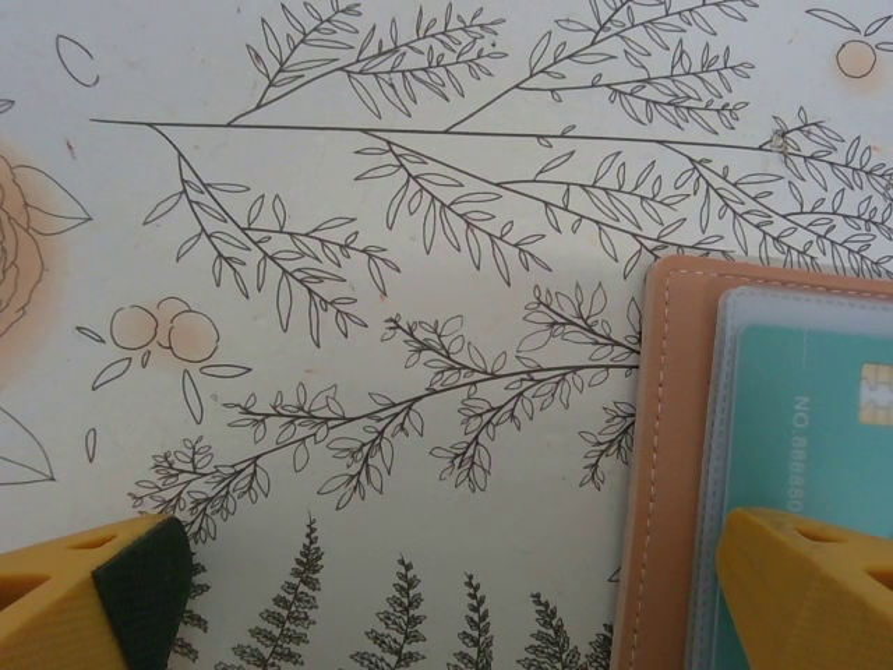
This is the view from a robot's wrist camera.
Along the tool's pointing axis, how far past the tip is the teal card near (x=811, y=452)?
1.1 centimeters or so.

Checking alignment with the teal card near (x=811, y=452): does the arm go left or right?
right

